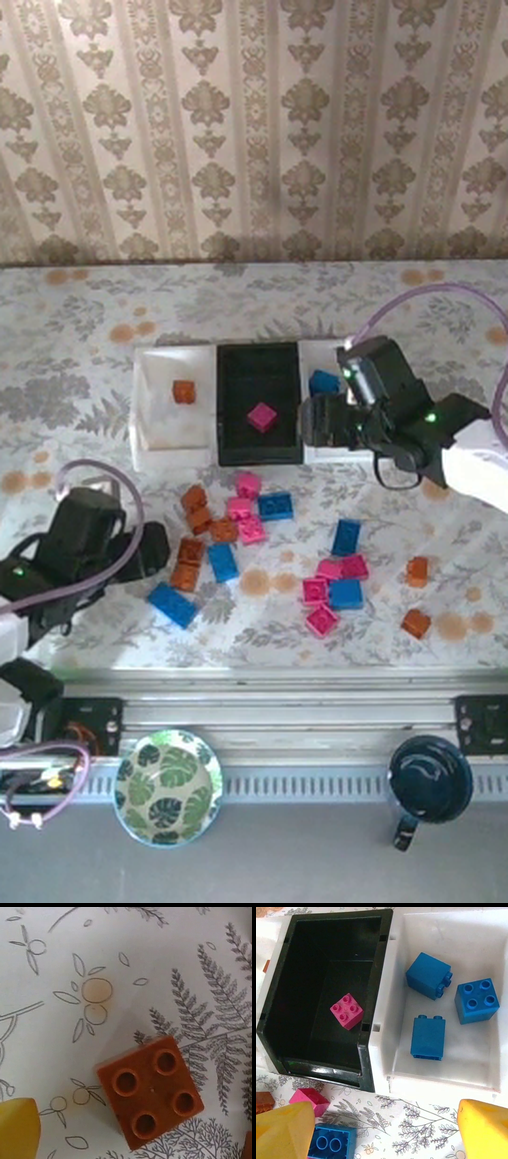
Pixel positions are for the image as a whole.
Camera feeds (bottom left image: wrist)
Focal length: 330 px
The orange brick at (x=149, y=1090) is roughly 1.2 inches across.
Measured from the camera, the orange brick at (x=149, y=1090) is 4.9 inches away.
